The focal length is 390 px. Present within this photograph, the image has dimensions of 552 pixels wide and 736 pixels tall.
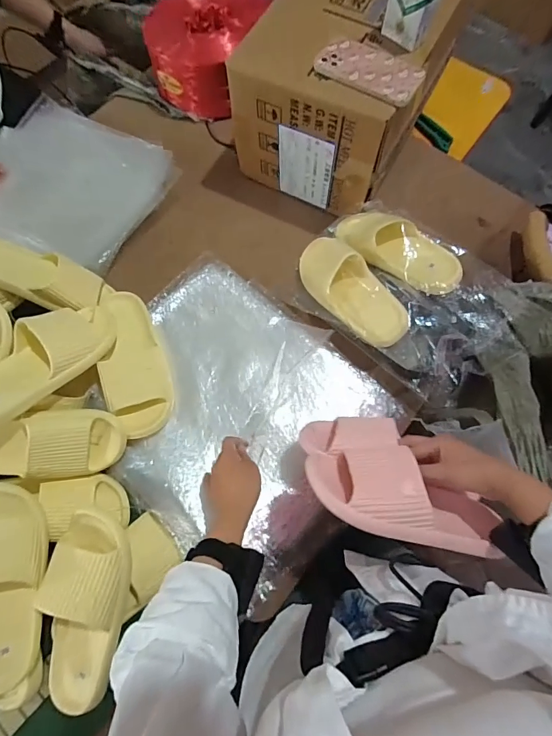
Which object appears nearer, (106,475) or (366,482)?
(366,482)

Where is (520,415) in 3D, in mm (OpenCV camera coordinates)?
(367, 72, 589)

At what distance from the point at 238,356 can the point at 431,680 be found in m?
0.502

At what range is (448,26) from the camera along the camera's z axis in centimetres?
64.5

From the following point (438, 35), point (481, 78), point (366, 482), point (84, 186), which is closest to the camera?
point (366, 482)

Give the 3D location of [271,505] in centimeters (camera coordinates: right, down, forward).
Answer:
(-0.8, 21.1, 60.6)

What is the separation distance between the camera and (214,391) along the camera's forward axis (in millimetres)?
672

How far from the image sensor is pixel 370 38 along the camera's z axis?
2.031 feet

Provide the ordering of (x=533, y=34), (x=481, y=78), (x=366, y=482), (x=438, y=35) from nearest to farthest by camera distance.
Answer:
(x=366, y=482) < (x=438, y=35) < (x=481, y=78) < (x=533, y=34)

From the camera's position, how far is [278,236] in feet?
2.590

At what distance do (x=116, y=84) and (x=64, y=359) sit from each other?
2.367ft

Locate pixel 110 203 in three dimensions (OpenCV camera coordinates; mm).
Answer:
(-327, -324, 775)

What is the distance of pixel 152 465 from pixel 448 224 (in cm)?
71.7

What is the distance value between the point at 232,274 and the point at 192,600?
21.58 inches

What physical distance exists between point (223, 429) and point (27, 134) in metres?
0.759

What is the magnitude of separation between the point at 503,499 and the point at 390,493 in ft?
0.386

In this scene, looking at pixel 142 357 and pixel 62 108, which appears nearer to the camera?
pixel 142 357

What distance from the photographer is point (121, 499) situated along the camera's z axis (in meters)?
0.613

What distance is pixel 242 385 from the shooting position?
67.3 cm

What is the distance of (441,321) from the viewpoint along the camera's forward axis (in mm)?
640

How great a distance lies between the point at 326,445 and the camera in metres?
0.550

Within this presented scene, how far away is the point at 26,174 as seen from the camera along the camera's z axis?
2.619 feet

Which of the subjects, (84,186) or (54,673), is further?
(84,186)
